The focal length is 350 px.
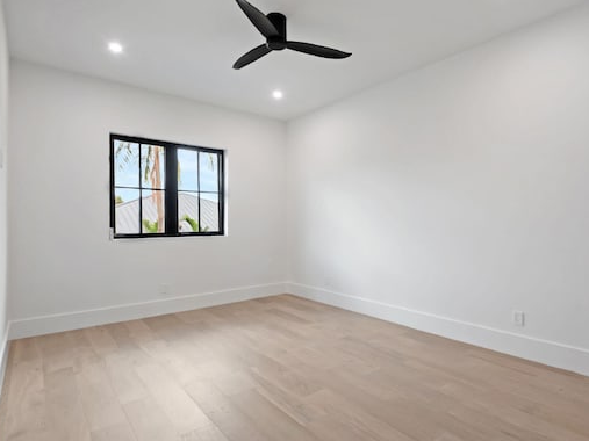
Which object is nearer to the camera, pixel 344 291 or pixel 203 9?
pixel 203 9

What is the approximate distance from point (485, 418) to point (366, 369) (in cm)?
90

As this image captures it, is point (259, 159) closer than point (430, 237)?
No

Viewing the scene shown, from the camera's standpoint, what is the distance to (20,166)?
3646 millimetres

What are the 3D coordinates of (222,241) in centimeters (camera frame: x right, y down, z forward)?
(-96, 29, 492)

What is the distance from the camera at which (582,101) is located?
2.44 meters

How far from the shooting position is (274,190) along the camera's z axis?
17.8ft

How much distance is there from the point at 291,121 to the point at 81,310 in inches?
143

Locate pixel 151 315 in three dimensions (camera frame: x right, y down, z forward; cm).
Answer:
(-165, 111, 430)

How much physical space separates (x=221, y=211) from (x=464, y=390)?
3.73 m

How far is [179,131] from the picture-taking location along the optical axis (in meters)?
4.57

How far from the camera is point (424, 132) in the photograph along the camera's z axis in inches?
140

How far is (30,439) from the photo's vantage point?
1.96 m

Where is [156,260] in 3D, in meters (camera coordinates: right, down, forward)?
(-1.64, 0.48, 4.40)

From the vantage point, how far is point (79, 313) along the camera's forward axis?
153 inches

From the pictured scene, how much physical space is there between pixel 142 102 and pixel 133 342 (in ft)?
8.78

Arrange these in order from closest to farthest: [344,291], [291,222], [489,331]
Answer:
[489,331]
[344,291]
[291,222]

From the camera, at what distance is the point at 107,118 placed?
13.4ft

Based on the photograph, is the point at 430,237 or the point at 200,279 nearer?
the point at 430,237

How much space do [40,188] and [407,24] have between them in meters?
3.77

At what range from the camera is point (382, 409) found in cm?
209

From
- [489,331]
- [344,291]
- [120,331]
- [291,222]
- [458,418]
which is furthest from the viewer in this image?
[291,222]

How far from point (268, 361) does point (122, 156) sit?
2977mm
